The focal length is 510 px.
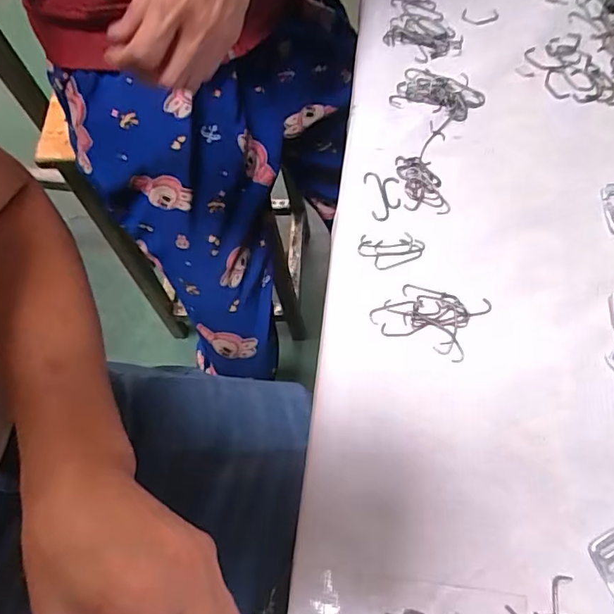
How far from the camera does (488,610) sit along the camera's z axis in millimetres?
287

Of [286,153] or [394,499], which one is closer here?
[394,499]

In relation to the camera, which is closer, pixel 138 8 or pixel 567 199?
pixel 138 8

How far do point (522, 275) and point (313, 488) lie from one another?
8.53 inches

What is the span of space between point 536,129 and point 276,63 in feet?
1.012

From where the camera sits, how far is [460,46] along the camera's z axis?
1.585 feet

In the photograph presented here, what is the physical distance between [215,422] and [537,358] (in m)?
0.263

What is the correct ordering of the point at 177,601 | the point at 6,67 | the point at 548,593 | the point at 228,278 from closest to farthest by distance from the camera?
the point at 177,601 < the point at 548,593 < the point at 228,278 < the point at 6,67

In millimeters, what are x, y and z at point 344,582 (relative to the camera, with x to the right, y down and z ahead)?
(23, 167, 300)

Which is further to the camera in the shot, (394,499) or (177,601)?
(394,499)

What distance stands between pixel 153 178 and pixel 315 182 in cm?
24.2

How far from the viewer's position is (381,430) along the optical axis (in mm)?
331

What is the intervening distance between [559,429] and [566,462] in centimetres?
2.1

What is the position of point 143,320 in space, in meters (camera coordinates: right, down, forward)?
(-0.397, 0.034, 1.253)

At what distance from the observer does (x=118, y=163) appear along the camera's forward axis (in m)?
0.552

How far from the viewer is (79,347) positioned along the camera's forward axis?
10.80 inches

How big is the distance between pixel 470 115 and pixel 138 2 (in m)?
0.277

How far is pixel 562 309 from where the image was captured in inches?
14.25

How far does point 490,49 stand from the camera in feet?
1.578

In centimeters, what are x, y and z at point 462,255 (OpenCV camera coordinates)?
(11.9, -3.9, 38.1)

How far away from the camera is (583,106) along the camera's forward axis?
0.449m

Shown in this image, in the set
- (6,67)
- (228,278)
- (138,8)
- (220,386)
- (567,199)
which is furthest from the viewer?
(6,67)

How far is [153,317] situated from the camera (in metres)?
1.247
